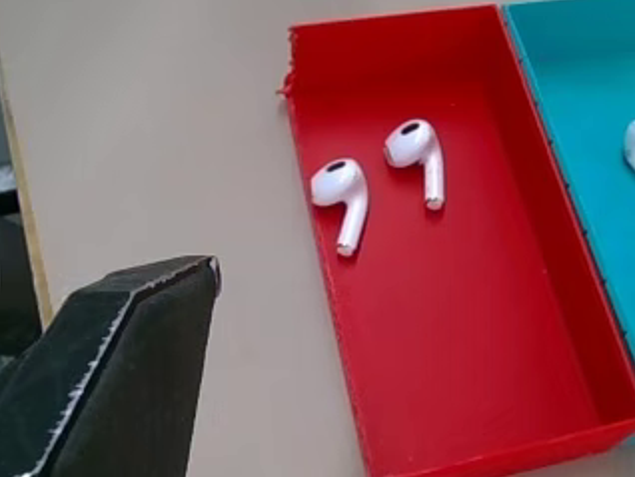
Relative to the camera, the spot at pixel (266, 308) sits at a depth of 24.8 centimeters.
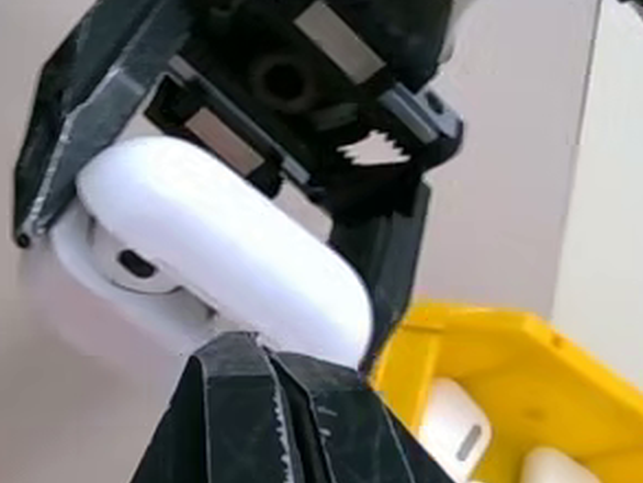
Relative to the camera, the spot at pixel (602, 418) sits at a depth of 42.0 centimeters.
